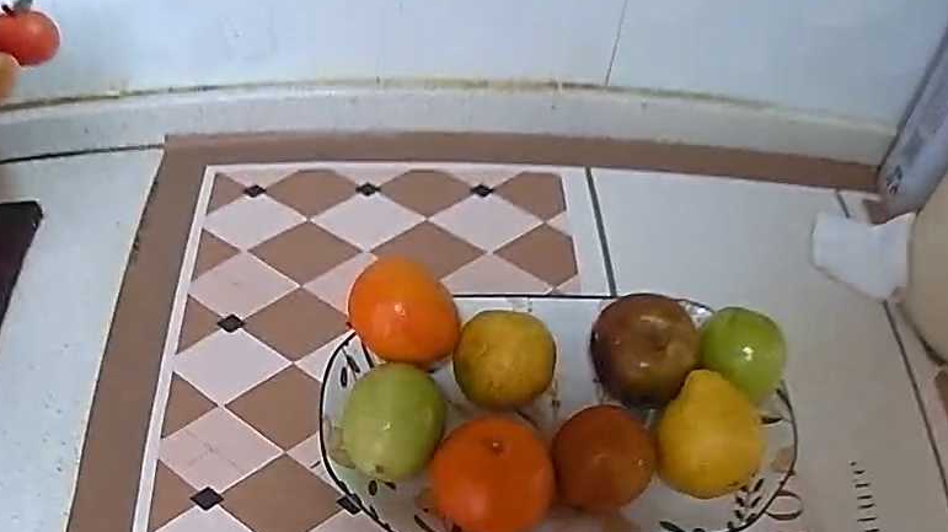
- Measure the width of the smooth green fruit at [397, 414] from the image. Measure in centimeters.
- Approximately 5.0 centimeters.
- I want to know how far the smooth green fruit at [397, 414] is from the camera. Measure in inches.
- That's 14.8 inches.
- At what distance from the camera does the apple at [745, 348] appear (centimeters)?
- Roughly 39.7 centimeters.
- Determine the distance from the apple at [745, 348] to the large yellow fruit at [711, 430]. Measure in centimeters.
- roughly 6.3 centimeters
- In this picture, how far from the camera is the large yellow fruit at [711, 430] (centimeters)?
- I'd say 36.6 centimeters.
